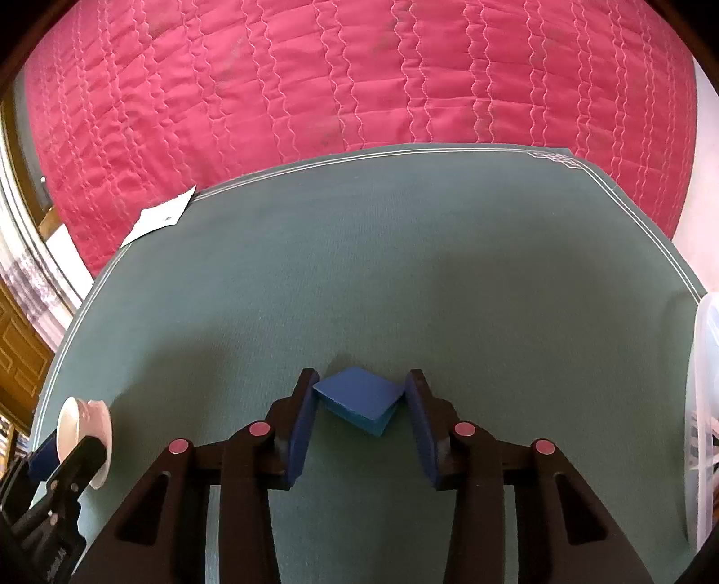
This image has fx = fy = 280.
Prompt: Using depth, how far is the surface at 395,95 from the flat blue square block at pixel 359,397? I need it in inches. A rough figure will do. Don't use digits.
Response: Fifteen inches

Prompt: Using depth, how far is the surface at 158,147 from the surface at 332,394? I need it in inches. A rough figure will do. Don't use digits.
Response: Twenty inches

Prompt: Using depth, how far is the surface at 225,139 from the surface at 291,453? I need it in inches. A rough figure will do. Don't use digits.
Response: Eighteen inches

